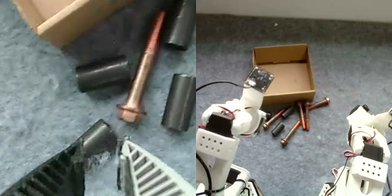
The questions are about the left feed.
- If I'm looking through this camera, how far away is the sleeve at x=103, y=73?
A) 61 centimeters
B) 13 centimeters
C) 22 centimeters
D) 37 centimeters
- C
- Could you tell me whether the sleeve at x=103, y=73 would fit into a gap 3 centimeters wide?
A) No
B) Yes
- B
- What's the real length of the sleeve at x=103, y=73, longest dimension?
A) 3 centimeters
B) 2 centimeters
- A
